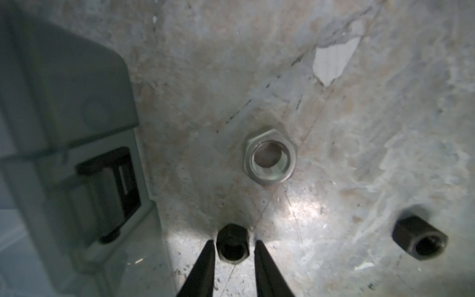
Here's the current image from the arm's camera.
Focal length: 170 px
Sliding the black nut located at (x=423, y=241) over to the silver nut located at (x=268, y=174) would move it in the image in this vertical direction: up.
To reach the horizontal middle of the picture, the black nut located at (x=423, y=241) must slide left.
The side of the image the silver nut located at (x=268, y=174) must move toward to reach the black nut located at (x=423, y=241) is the right.
